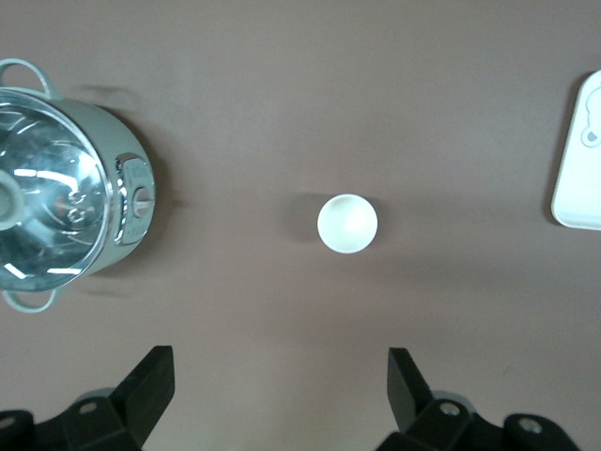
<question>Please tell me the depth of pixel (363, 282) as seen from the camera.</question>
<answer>22.7 inches</answer>
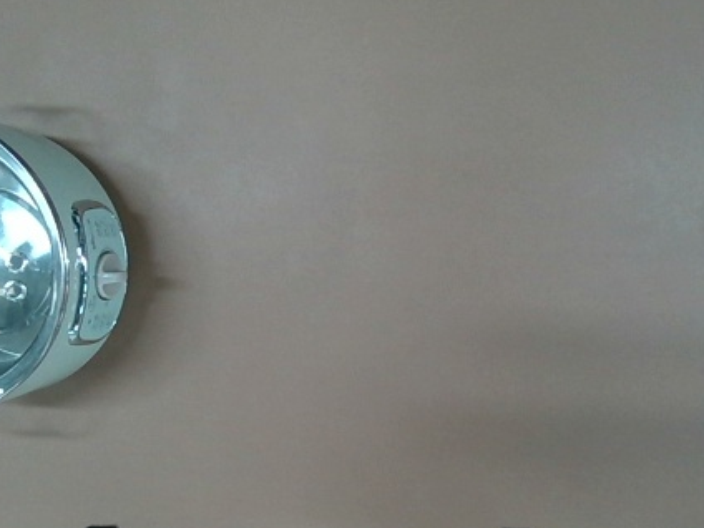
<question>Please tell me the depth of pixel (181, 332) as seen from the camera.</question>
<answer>24.8 inches</answer>
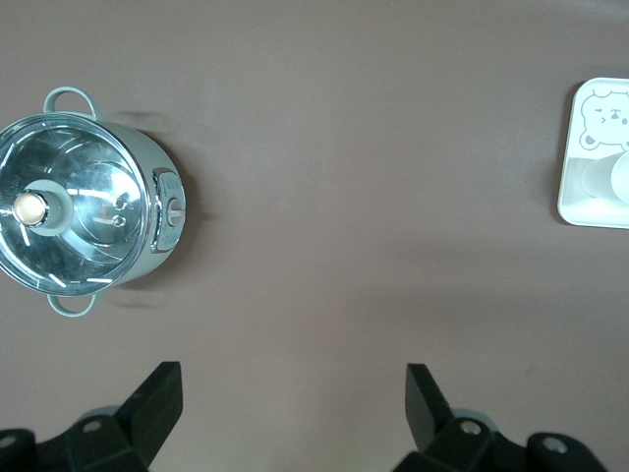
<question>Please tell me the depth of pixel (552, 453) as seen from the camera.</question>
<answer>3.7 inches</answer>
